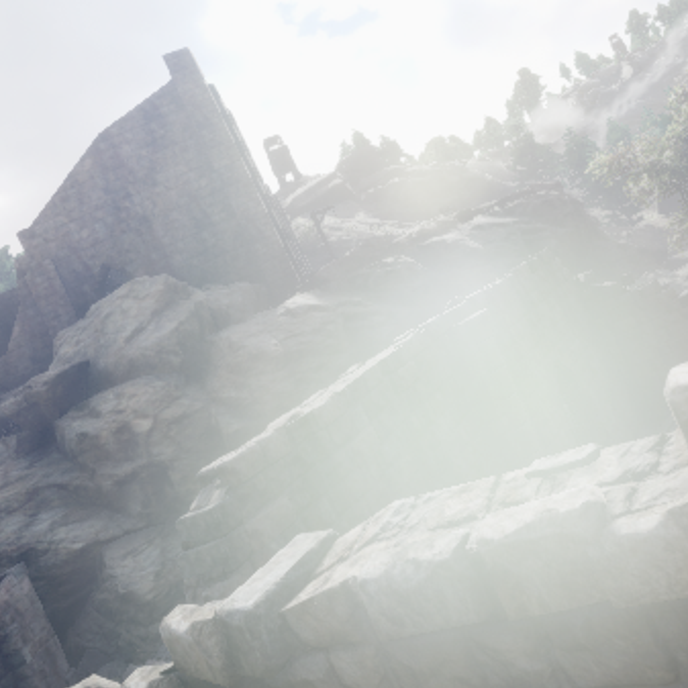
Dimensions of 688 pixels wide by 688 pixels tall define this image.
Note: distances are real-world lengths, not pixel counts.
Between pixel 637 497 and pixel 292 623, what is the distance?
2272mm

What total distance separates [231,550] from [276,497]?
0.98 metres

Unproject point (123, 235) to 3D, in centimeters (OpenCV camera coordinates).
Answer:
(-1002, -523, 3174)

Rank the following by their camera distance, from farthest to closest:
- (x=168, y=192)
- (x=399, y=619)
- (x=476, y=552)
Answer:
1. (x=168, y=192)
2. (x=399, y=619)
3. (x=476, y=552)

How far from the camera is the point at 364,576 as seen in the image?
375 cm

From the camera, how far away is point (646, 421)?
70.5ft

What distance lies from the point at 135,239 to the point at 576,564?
31.2 metres

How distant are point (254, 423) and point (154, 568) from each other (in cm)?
498

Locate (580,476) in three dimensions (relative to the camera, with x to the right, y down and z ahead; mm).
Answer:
(1222, 667, 3359)

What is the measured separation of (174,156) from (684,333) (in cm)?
2376

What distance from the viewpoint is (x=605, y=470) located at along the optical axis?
10.7 feet

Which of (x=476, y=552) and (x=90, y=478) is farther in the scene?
(x=90, y=478)

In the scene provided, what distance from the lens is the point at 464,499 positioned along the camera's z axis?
12.7ft

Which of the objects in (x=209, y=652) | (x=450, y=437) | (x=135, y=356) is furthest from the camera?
(x=135, y=356)

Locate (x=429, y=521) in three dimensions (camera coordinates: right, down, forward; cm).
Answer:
(51, 97, 388)

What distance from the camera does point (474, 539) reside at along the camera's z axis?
11.2ft

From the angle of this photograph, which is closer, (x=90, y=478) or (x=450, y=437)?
(x=450, y=437)

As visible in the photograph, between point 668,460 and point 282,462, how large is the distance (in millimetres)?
7310

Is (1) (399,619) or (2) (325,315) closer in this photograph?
(1) (399,619)

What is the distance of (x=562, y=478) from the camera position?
136 inches

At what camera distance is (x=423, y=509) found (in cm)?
404

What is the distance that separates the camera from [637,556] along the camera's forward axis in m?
2.78

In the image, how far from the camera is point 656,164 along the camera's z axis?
73.3ft
